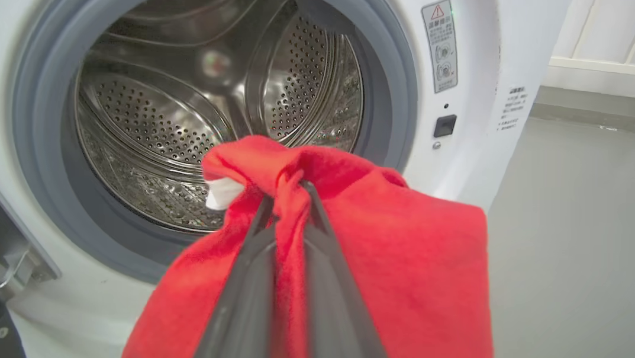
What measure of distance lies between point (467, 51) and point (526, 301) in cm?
64.5

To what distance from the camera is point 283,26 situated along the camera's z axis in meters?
0.566

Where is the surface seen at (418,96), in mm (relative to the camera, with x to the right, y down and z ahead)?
(97, -79, 286)

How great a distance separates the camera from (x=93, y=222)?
23.8cm

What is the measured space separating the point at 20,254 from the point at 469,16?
432 millimetres

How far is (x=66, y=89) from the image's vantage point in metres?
0.181

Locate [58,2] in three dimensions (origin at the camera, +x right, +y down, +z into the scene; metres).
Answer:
(-0.153, -0.105, 0.153)

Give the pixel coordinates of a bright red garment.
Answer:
(404, 271)

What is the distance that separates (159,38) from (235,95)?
0.570 ft

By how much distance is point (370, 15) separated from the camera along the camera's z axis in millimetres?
220

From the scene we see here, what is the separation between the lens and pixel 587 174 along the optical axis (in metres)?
1.026

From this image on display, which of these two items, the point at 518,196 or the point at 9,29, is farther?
the point at 518,196

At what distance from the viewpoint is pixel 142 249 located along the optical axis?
286mm

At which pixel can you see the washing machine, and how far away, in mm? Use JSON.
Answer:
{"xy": [475, 4], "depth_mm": 240}

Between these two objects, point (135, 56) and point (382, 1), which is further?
point (135, 56)

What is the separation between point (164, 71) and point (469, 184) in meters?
0.544

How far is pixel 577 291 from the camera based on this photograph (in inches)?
26.62

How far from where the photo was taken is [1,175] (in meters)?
0.191

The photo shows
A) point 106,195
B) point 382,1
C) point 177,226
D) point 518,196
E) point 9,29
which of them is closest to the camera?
point 9,29

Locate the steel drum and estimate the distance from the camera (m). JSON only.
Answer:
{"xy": [204, 104], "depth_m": 0.594}
